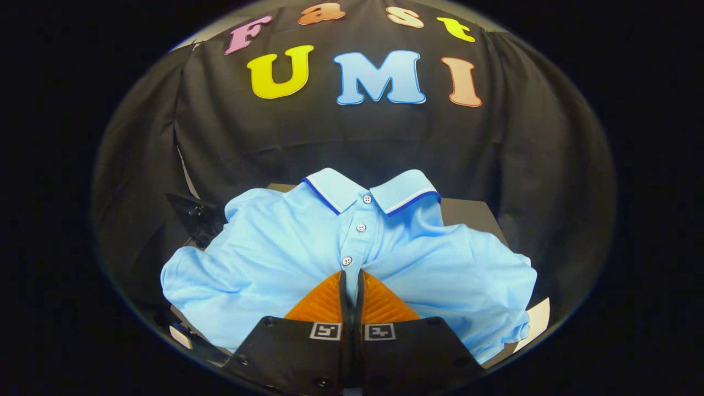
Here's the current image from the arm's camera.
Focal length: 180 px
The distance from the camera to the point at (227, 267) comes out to 13.9 cm.
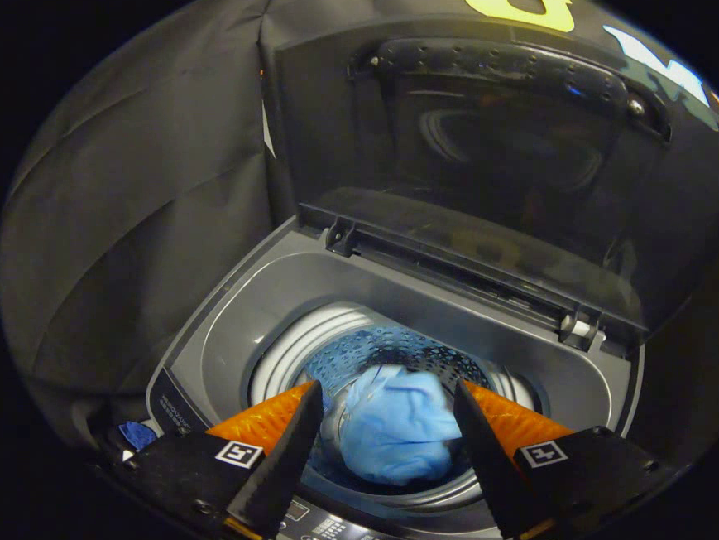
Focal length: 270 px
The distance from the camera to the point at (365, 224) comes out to 26.1 cm.
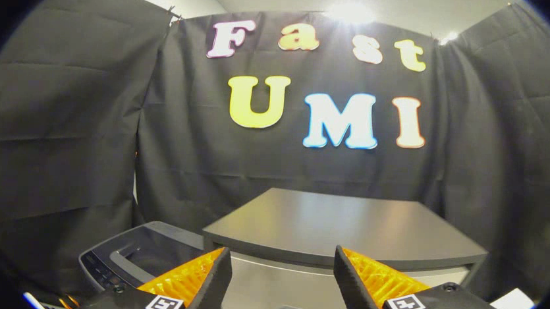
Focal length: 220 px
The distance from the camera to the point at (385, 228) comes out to 28.9 cm.
